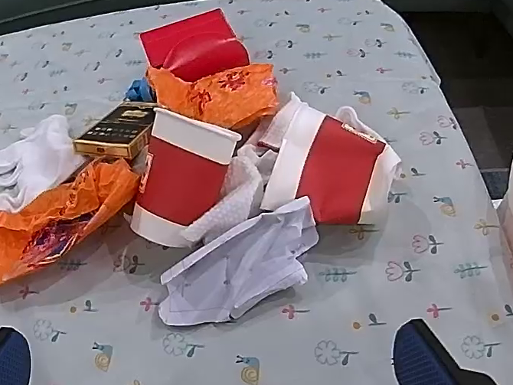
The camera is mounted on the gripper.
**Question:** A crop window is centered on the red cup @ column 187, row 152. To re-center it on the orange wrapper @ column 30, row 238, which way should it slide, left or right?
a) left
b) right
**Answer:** a) left

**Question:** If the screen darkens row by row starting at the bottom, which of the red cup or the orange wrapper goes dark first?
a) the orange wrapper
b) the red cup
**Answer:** a) the orange wrapper

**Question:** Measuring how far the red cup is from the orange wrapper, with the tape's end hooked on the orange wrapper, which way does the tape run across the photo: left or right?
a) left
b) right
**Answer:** b) right

